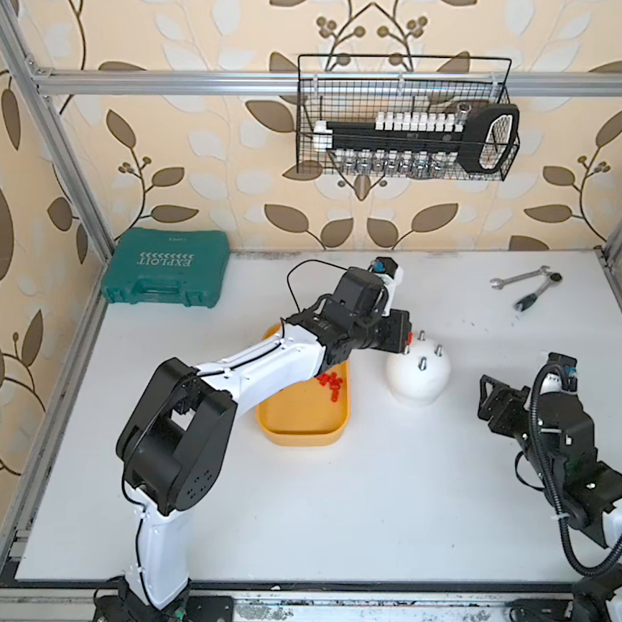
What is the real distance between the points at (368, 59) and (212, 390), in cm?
67.5
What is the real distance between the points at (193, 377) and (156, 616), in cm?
31.9
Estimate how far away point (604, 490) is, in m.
0.620
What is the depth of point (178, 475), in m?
0.504
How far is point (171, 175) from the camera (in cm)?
111.1
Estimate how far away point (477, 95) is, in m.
0.944
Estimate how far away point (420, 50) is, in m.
0.911
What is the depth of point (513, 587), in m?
0.804
